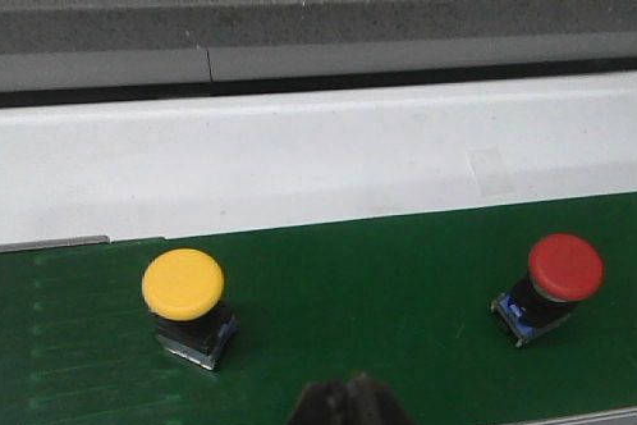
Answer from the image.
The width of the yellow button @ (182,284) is 3.7 centimeters.
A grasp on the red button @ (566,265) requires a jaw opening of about 3.6 centimeters.
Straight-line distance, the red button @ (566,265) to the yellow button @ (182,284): 18.8 centimeters.
